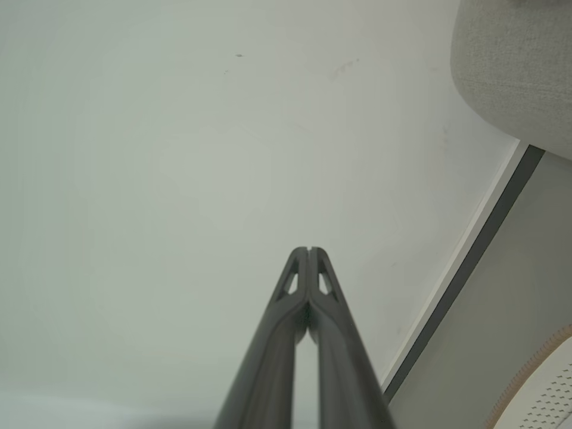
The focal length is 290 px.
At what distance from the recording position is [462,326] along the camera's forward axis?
0.641m

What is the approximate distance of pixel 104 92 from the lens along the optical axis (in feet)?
1.693

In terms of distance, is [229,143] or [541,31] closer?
[541,31]

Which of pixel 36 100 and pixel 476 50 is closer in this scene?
pixel 476 50

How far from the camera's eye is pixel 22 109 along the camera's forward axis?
1.745ft

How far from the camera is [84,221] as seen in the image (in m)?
0.617

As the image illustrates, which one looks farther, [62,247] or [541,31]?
[62,247]

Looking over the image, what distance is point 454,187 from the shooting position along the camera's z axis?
21.93 inches

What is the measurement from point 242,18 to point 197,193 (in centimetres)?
30.3

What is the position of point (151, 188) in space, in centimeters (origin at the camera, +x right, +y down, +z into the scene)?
(-25.7, -4.8, 58.2)

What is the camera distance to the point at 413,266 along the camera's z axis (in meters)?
0.632

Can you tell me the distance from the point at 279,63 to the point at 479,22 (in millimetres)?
295

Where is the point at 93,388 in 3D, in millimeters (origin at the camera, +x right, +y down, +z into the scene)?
(-565, 510, 841)

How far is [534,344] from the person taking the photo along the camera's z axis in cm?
45.4

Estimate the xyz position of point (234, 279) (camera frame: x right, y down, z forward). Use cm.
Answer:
(-11.8, 14.7, 66.1)

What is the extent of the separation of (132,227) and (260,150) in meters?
0.310

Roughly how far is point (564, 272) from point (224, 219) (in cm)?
62.3

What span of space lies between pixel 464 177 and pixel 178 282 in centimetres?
64.8

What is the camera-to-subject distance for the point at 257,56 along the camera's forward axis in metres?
0.485

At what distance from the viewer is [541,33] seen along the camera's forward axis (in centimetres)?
20.2

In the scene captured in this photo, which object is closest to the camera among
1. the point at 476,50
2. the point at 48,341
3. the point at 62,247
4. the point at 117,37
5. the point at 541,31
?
the point at 541,31

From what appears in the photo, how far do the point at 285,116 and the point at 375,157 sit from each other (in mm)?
179

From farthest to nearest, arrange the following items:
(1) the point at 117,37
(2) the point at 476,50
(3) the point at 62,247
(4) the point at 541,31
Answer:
(3) the point at 62,247, (1) the point at 117,37, (2) the point at 476,50, (4) the point at 541,31
